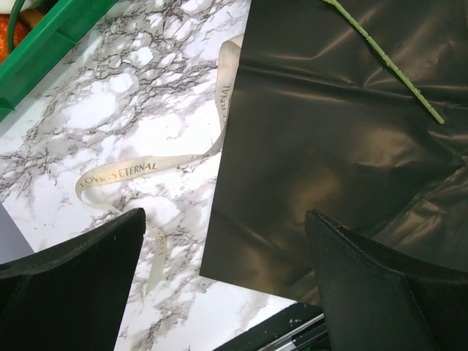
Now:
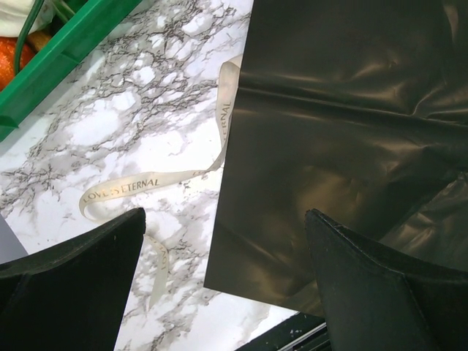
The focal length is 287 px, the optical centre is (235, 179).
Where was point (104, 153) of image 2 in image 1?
[102, 137]
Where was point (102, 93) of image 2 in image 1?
[99, 74]
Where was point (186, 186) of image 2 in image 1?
[184, 170]
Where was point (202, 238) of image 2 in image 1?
[200, 224]
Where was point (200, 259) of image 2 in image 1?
[198, 246]
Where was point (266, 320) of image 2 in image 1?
[265, 309]
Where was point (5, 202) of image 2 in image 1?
[2, 186]
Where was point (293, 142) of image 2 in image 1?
[295, 126]
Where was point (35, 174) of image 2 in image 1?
[32, 158]
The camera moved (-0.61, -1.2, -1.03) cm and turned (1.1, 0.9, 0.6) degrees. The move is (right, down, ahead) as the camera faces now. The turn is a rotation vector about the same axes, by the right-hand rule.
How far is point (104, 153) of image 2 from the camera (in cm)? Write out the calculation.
Same point in image 1: (102, 137)
Lens distortion: small
With the camera's turn undone = (102, 137) rotated by (-1.1, -0.9, -0.6) degrees = (96, 144)
Parallax in y = 144 - 153 = -9 px, too small to triangulate
Estimated depth ≈ 38.1 cm
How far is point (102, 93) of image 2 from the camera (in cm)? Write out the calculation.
Same point in image 1: (99, 74)
Lens distortion: small
With the camera's turn undone = (99, 74) rotated by (-1.1, -0.9, -0.6) degrees = (93, 81)
Parallax in y = 81 - 93 = -12 px
Pixels from centre = 81 - 179 = -98 px
Depth = (focal length * move down - pixels from centre * move ahead) / parallax = (287 * (-1.2) - (-98) * (-1.03)) / (-12) = (-344.4 - 100.94) / (-12) = -445.34 / (-12) = 37.1 cm
